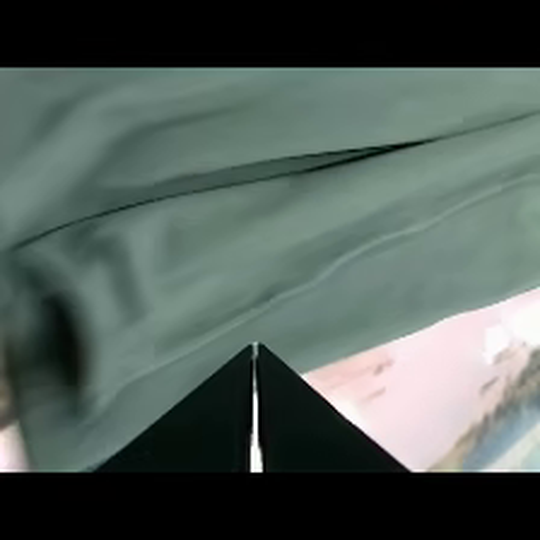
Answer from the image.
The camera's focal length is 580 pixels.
Of the spot at pixel (x=141, y=194) and the spot at pixel (x=423, y=382), nearest the camera position is the spot at pixel (x=141, y=194).
Straight-line distance, the spot at pixel (x=536, y=104) to the spot at pixel (x=526, y=198): 0.055 meters.
The camera sees the spot at pixel (x=444, y=420) at a depth of 0.384 meters.
Straight-line distance, the spot at pixel (x=423, y=382) to the spot at pixel (x=444, y=420): 0.042 meters.
Between the spot at pixel (x=244, y=126) and the spot at pixel (x=536, y=104), the one lying at greater depth is the spot at pixel (x=536, y=104).
In the depth comparison of the spot at pixel (x=194, y=300) and the spot at pixel (x=526, y=198), the closer one is the spot at pixel (x=194, y=300).
As the crow flies, the spot at pixel (x=194, y=300) to the spot at pixel (x=141, y=194) is 0.052 meters.
